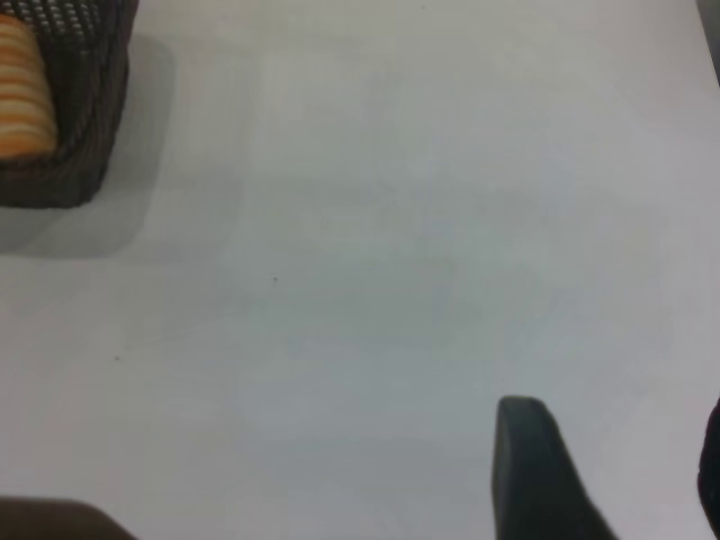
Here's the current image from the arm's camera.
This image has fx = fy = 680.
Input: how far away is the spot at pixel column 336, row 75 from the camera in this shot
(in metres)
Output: 0.539 metres
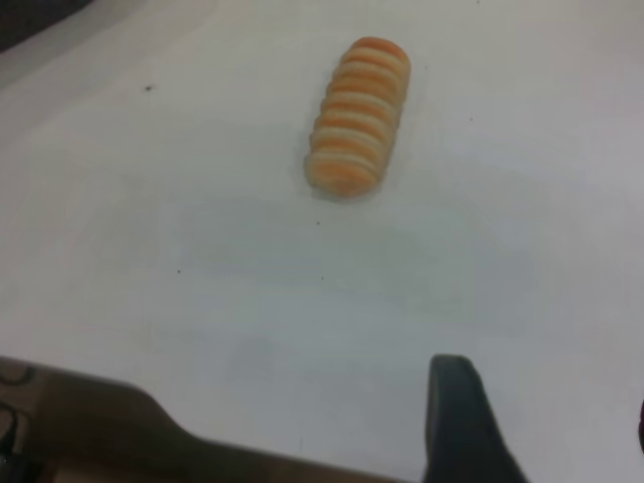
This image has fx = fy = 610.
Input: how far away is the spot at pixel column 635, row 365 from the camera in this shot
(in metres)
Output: 0.432 metres
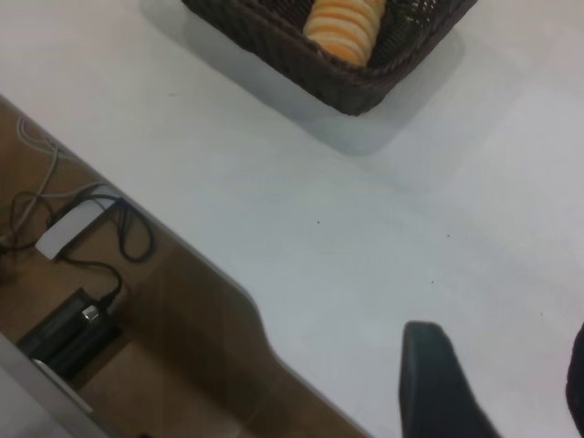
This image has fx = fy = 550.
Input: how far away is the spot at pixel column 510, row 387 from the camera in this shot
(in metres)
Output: 0.410 metres
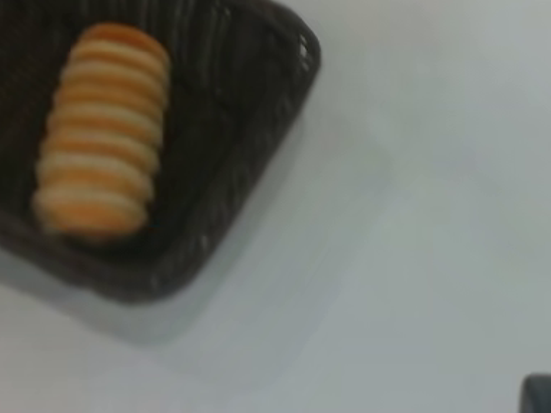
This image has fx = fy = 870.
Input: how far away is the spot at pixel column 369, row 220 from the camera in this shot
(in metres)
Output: 0.565 metres
